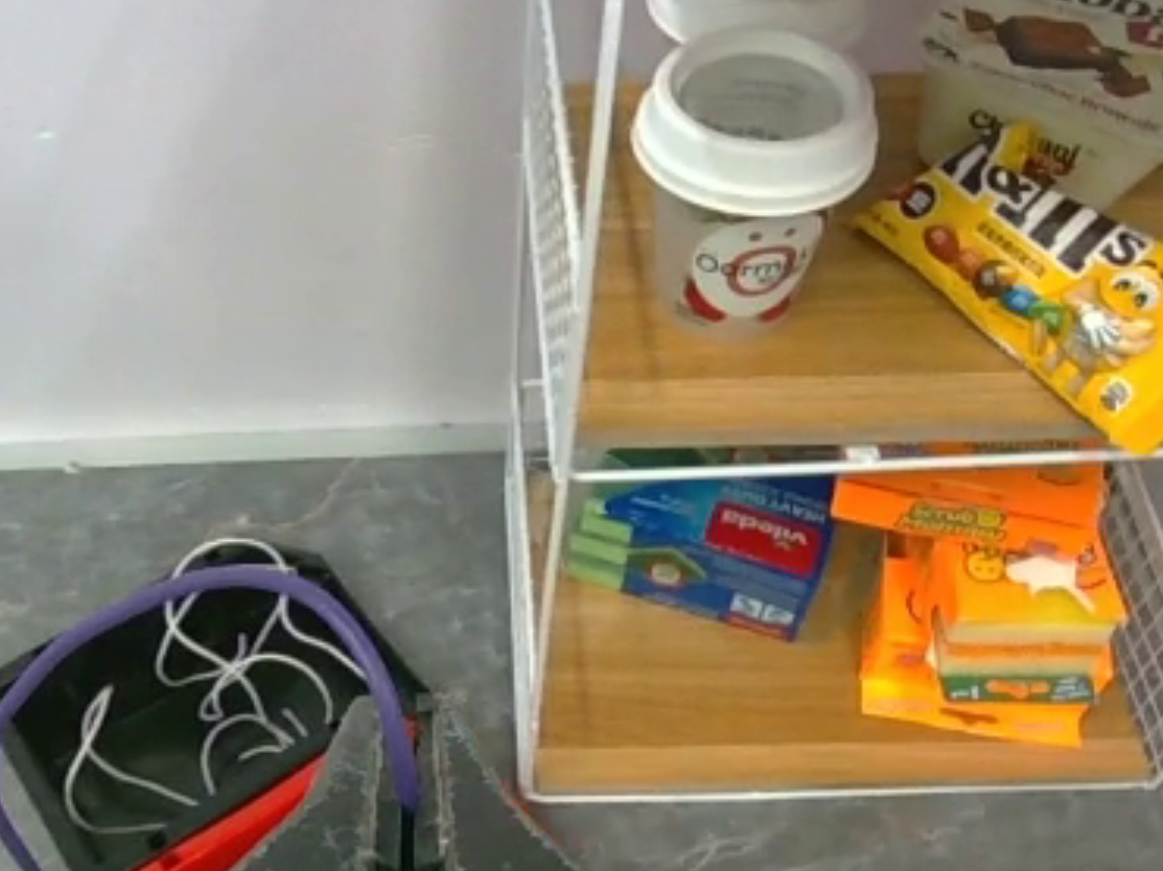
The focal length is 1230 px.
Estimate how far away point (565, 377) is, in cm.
36.6
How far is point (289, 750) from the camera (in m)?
0.541
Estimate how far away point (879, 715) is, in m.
0.592
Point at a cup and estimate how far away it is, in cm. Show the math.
Position in the image: (753, 126)
Opposite edges: (664, 302), (808, 38)
Size in pixels = sqrt((808 - 664)^2 + (302 - 38)^2) = 301 px
Real size ≈ 8.8 cm
Depth = focal length * real size / size in pixels = 1230 * 8.8 / 301 = 36.0 cm
